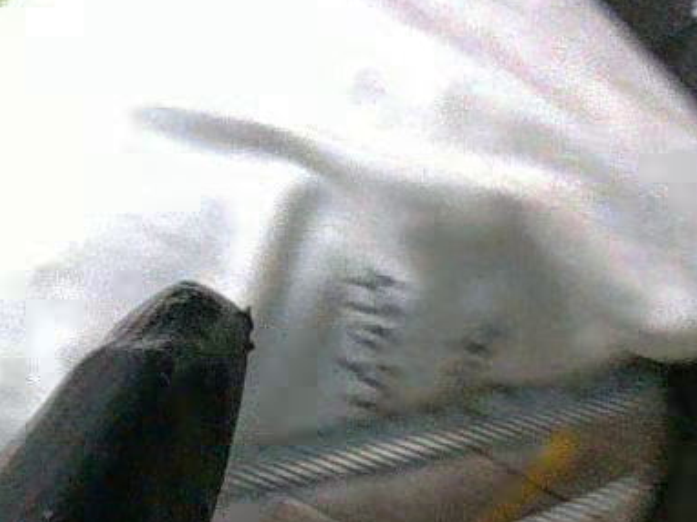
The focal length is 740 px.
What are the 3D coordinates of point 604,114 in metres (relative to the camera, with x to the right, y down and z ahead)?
(0.092, -0.053, 0.262)

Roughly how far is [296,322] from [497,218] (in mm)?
79

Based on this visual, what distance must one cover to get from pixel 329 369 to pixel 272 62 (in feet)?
0.37

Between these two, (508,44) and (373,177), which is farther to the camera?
(508,44)

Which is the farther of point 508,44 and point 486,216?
point 508,44

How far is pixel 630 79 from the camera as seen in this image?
10.99 inches

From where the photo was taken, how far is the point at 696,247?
25.3 cm

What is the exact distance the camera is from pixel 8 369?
25.8 centimetres

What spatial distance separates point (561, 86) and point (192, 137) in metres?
0.13

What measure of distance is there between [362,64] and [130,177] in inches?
3.40

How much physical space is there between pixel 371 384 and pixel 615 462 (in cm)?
15.8

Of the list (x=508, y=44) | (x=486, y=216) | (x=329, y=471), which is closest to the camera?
(x=486, y=216)

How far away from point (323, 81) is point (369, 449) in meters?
0.15

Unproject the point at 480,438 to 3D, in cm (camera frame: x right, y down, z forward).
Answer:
(6.0, 8.1, 32.9)

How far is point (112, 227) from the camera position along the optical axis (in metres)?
0.26

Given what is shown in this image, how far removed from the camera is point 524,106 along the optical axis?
256mm

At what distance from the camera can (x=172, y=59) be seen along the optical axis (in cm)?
26.7

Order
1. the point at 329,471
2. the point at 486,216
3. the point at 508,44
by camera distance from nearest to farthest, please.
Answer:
the point at 486,216 < the point at 508,44 < the point at 329,471

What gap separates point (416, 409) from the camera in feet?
1.02

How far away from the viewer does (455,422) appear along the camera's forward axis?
32.3 centimetres

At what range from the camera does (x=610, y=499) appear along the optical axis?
0.38m

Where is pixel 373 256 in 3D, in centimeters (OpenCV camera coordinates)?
(0.9, -0.1, 25.7)

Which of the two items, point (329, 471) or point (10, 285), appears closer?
point (10, 285)
